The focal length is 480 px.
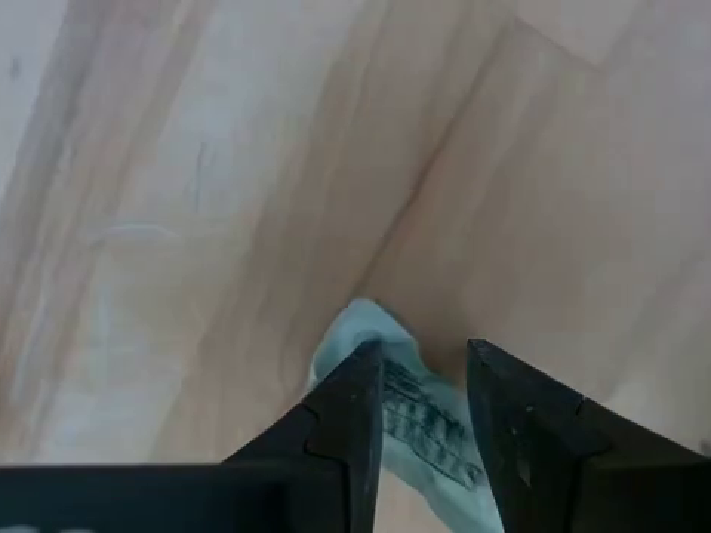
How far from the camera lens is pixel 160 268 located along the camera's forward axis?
0.343 feet

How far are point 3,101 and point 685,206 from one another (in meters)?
0.144

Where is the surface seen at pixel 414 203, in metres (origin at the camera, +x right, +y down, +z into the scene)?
(0.013, -0.013, 0.103)

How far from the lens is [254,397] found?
0.374 ft

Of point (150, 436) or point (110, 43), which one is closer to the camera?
point (110, 43)

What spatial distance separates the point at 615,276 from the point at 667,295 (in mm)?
15

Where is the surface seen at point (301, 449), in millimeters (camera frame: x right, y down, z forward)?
(-7, 23, 61)

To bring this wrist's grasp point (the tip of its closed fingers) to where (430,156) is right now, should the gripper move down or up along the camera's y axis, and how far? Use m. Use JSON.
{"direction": "up", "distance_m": 0.043}

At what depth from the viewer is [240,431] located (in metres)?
0.116

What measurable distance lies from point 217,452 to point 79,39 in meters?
0.094

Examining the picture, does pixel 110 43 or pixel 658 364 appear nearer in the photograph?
pixel 110 43

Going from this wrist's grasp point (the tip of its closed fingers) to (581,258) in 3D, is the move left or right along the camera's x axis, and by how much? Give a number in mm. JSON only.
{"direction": "right", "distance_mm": 37}

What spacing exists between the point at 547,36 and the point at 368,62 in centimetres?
3.7

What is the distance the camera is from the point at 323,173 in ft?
0.329

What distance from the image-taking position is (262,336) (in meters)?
0.110

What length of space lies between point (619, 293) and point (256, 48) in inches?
3.80

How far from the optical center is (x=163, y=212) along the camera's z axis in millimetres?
101

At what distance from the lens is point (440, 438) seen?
10.9 cm

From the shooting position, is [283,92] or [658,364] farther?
[658,364]

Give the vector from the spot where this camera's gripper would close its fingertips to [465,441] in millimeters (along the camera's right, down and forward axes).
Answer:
(11, 21, 1)

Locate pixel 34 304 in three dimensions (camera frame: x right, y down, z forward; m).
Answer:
(-0.069, 0.008, 0.106)

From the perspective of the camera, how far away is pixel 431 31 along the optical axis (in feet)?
0.307

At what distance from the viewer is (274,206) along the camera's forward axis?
102 millimetres

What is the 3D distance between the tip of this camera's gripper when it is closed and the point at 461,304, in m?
0.015
